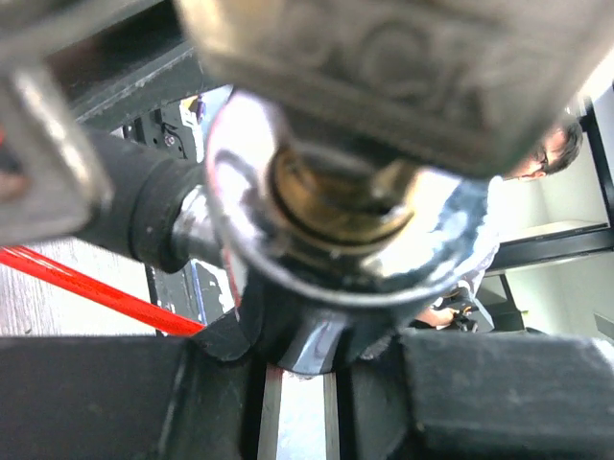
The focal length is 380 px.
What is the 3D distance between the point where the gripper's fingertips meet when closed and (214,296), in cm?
30.4

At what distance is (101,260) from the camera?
0.977 ft

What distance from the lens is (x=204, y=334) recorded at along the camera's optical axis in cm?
8.0

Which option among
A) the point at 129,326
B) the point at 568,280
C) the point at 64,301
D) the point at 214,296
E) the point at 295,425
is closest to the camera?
the point at 64,301

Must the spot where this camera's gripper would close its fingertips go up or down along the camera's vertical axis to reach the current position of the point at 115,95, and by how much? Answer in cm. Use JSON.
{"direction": "up", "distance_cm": 4.7}

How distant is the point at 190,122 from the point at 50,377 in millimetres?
472

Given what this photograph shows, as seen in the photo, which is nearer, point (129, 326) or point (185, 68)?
point (185, 68)

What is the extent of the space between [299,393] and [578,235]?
3923mm

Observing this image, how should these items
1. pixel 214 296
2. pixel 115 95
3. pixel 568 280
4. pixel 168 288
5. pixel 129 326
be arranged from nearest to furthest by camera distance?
pixel 115 95 → pixel 129 326 → pixel 168 288 → pixel 214 296 → pixel 568 280

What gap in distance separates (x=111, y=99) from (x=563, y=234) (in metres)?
4.37

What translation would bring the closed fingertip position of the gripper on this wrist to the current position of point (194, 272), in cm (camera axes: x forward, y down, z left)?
(25.6, 2.7, 12.0)

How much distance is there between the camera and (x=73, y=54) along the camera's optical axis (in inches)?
3.38

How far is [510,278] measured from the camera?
434.4 cm

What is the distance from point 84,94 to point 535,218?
14.951 feet

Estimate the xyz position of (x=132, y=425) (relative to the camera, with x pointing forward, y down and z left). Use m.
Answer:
(0.030, 0.016, 0.014)

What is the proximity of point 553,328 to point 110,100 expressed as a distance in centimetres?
473.8

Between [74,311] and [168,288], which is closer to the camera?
[74,311]

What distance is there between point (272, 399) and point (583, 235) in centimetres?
430.4

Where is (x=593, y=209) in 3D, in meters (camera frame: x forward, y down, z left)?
(3.391, -0.204, -2.607)

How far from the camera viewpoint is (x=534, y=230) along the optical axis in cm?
391.2

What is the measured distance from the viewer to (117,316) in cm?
30.2

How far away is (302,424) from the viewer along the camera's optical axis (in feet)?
1.87

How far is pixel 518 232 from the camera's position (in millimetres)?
3993

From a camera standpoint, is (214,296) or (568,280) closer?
(214,296)

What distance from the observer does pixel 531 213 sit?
392.3cm

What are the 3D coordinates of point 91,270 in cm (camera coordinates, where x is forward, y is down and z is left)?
(28.8, 3.0, 16.6)

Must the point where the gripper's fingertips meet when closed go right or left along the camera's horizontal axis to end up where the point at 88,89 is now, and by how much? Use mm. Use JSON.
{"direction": "left", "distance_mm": 44}
